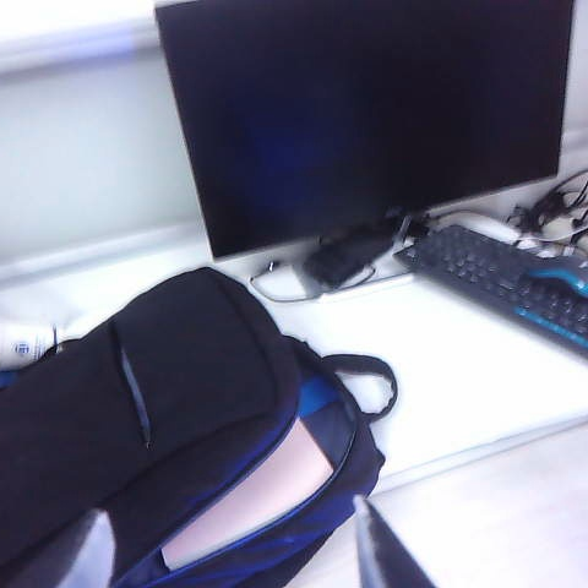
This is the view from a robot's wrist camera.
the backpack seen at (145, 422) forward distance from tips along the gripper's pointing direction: 0.304 meters.
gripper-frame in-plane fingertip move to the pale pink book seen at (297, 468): Right: 0.018 meters, down: 0.306 meters.
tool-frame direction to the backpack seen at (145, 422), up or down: Down.
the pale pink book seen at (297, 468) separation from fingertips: 0.432 meters.
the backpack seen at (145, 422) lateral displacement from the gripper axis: Left: 0.115 meters.
